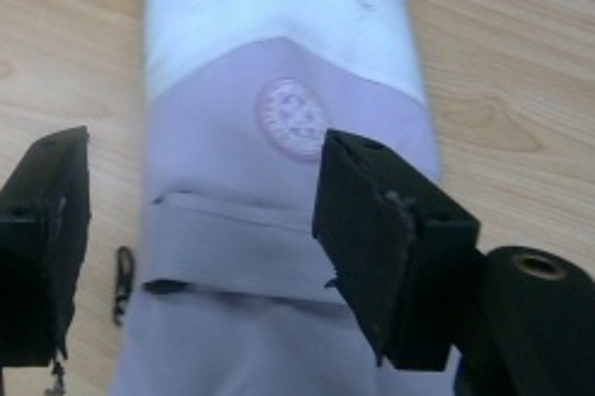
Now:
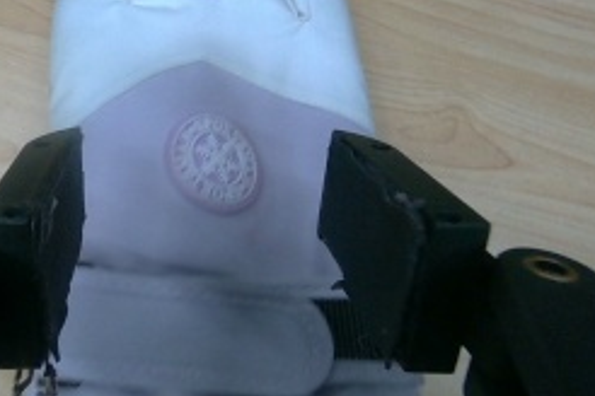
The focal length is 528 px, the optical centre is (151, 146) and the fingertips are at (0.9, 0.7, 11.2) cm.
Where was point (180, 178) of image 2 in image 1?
[268, 129]
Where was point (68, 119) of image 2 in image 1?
[164, 80]
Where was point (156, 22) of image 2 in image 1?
[244, 3]
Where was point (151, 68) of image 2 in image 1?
[240, 40]
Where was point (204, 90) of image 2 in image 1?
[286, 61]
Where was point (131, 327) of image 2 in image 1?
[226, 244]
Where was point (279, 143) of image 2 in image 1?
[348, 110]
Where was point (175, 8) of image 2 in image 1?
out of view
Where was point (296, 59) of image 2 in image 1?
[363, 42]
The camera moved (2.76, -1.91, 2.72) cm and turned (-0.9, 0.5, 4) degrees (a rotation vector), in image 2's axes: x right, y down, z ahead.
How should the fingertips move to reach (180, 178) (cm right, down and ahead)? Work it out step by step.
Match in image 1: (268, 129)
Lens distortion: small
Corrected for the turn = (268, 129) rotated by (0.9, -0.5, -4) degrees = (262, 113)
Shift in x = 262 - 180 = 82 px
Pixels from centre = 262 - 151 = 111 px
Depth = (focal length * move right - pixels from centre * move ahead) / shift = (528 * 2.76 - 111 * 2.72) / 82 = (1457.28 - 301.92) / 82 = 1155.36 / 82 = 14.1 cm
Right of the camera = (x - centre x) * depth / focal length = (180 - 151) * 14.1 / 528 = 0.8 cm
Down from the camera = (y - centre y) * depth / focal length = (178 - 146) * 14.1 / 528 = 0.9 cm
From the fingertips = (right, down, depth) - fingertips = (0.8, 0.9, 14.1) - (0.9, 0.7, 11.2) = (-0.1, 0.2, 2.9) cm
If I closed now, would that point be between the fingertips? no
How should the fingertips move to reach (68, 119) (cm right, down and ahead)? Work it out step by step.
Match in image 1: (164, 80)
Lens distortion: small
Corrected for the turn = (164, 80) rotated by (0.9, -0.5, -4) degrees = (154, 71)
Shift in x = 154 - 68 = 86 px
Pixels from centre = 154 - 151 = 3 px
Depth = (focal length * move right - pixels from centre * move ahead) / shift = (528 * 2.76 - 3 * 2.72) / 86 = (1457.28 - 8.16) / 86 = 1449.12 / 86 = 16.9 cm
Right of the camera = (x - centre x) * depth / focal length = (68 - 151) * 16.9 / 528 = -2.7 cm
Down from the camera = (y - centre y) * depth / focal length = (119 - 146) * 16.9 / 528 = -0.9 cm
From the fingertips = (right, down, depth) - fingertips = (-2.7, -0.9, 16.9) - (0.9, 0.7, 11.2) = (-3.6, -1.6, 5.7) cm
If I closed now, would that point be between the fingertips? no
